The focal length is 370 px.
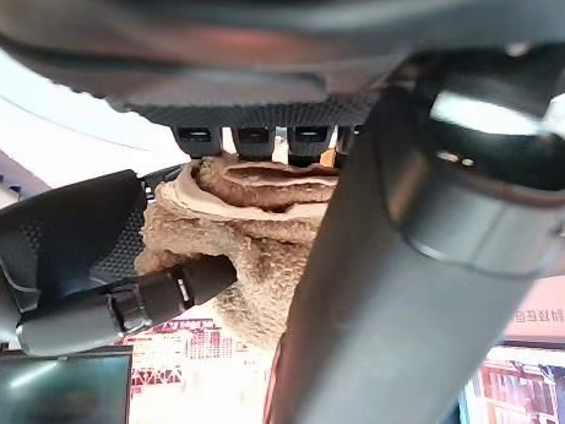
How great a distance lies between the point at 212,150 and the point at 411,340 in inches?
3.24

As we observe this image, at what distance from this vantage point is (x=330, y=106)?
0.08 meters

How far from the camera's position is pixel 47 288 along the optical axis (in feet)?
0.72

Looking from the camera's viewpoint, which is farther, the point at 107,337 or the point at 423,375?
the point at 107,337

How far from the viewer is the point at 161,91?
0.06 metres

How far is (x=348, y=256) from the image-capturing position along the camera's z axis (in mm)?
68

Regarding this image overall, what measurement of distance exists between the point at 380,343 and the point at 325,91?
47 mm

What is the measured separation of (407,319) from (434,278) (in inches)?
0.40

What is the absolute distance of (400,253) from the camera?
0.197 feet

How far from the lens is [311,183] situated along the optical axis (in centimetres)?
16.8

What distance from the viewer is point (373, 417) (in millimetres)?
81

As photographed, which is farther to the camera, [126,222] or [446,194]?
[126,222]

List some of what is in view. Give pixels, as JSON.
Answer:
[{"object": "cloth", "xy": [251, 235]}]

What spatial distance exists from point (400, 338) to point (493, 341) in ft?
0.06

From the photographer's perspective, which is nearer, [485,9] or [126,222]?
[485,9]

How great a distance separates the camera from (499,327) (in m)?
0.07

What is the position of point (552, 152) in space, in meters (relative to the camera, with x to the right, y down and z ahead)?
(0.042, -0.009, 0.060)

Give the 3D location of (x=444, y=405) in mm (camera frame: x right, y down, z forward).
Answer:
(35, 42, 80)
